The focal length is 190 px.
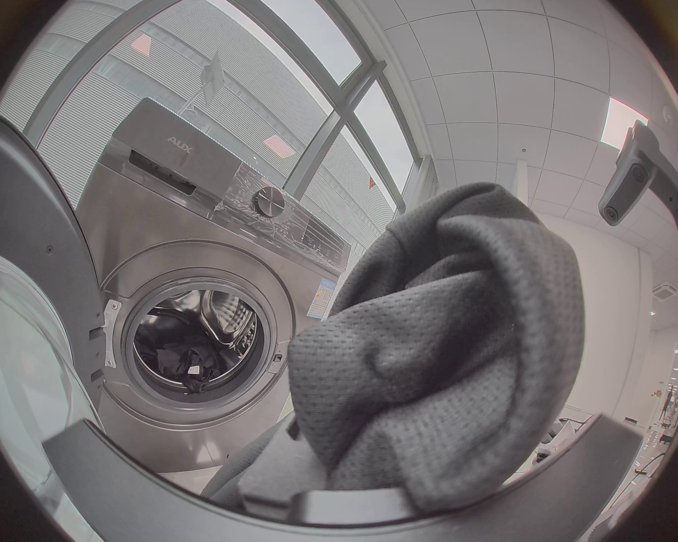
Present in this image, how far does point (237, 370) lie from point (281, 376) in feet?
0.409

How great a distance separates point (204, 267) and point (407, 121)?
2696 mm

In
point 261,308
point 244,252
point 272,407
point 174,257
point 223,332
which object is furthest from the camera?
point 223,332

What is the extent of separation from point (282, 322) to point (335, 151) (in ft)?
4.635

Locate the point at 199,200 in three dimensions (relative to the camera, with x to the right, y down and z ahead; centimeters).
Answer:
(-22.2, -11.3, 24.7)

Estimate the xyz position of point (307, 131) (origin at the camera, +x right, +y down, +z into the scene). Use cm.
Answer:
(-23.1, -102.1, 117.5)

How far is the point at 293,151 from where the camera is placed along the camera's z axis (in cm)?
115.8

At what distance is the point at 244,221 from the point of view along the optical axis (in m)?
0.310

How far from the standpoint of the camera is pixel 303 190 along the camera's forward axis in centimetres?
110.8

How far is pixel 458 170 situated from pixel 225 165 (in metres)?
3.088

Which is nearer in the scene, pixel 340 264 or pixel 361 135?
pixel 340 264

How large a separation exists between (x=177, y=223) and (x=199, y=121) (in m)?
0.964

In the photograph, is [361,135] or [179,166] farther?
[361,135]

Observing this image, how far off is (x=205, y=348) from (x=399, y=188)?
252.1 centimetres

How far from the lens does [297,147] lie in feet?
3.841

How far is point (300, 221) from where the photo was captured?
404 mm

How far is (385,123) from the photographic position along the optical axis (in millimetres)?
1670

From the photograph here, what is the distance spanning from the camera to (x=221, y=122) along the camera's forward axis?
763 mm

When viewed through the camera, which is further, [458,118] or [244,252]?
[458,118]

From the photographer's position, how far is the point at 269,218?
343mm

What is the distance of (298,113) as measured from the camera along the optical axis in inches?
42.24

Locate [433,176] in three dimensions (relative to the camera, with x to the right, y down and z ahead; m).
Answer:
(1.430, -1.439, 2.477)

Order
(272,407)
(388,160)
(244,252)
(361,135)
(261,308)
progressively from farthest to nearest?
(388,160) > (361,135) > (272,407) > (261,308) > (244,252)
